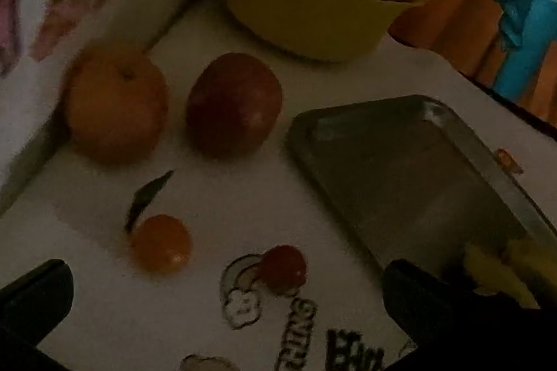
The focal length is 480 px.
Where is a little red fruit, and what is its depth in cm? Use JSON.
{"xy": [284, 265], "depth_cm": 25.0}
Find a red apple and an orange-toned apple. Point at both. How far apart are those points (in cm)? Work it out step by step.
Red apple: at (234, 104), depth ≈ 27.9 cm
Orange-toned apple: at (117, 104), depth ≈ 26.0 cm
Difference in the image plane ≈ 6.5 cm
Depth difference = 27.9 - 26.0 = 1.9 cm
Straight-line distance = √(difference in the image plane² + depth difference²) = √(6.5² + 1.9²) = 6.8 cm
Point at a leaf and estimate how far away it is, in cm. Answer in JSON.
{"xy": [149, 198], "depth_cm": 25.2}
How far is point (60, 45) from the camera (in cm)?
22.9
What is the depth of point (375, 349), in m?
0.245
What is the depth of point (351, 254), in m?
0.292
